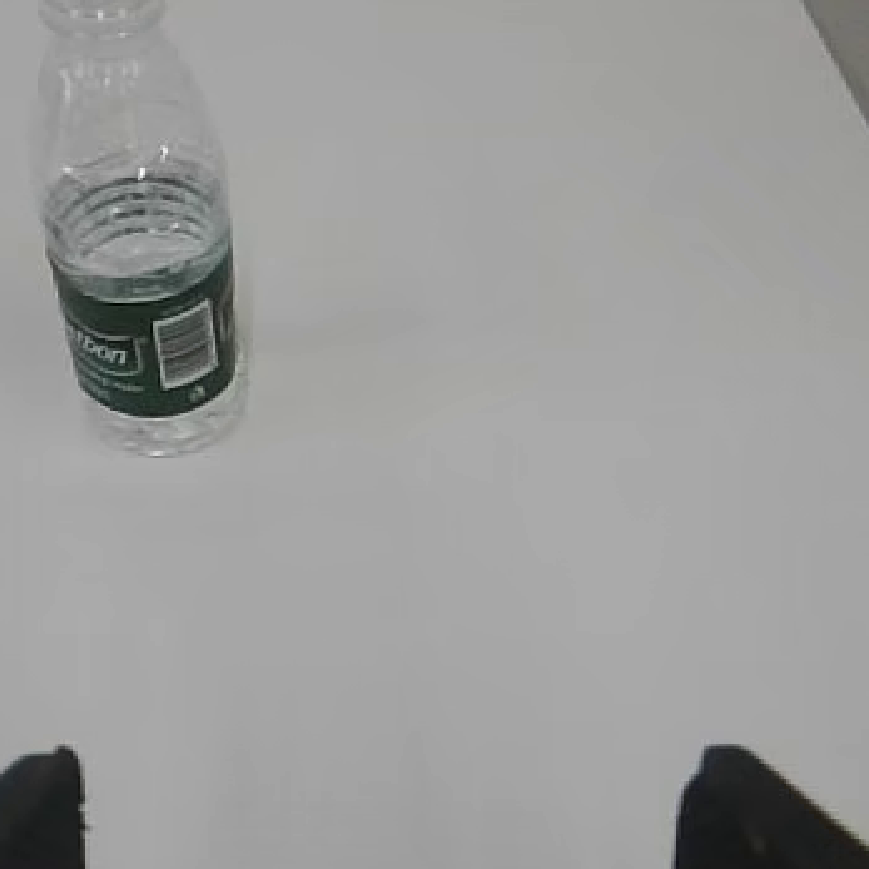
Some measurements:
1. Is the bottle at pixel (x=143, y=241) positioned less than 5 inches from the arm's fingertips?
No
